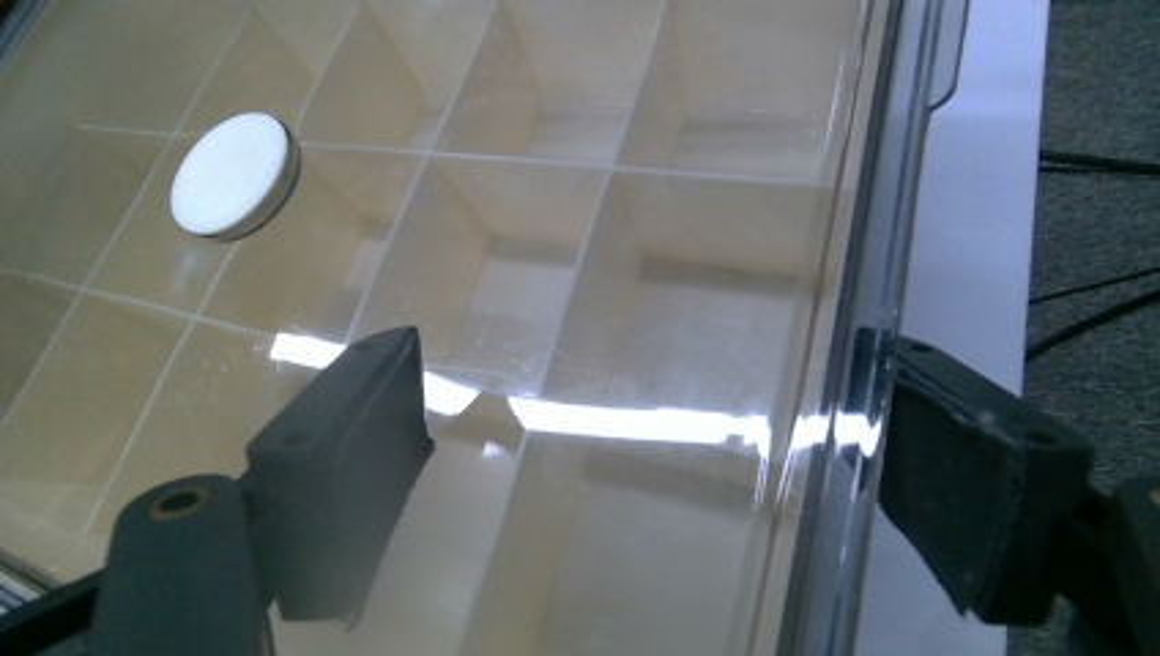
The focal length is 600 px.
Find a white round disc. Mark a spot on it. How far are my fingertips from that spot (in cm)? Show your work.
Where the fingertips would meet: at (626, 361), depth ≈ 11.2 cm
White round disc: at (233, 173), depth ≈ 14.7 cm
Ahead = object depth - fingertip depth = 14.7 - 11.2 = 3.5 cm
Right of the fingertips ≈ -9.5 cm
Down from the fingertips ≈ -4.5 cm
Straight-line distance = sqrt(ahead^2 + right^2 + down^2) = sqrt(3.5^2 + (-9.5)^2 + (-4.5)^2) = 11.1 cm
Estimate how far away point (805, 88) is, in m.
0.180
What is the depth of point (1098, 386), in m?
0.688
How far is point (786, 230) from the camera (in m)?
0.158
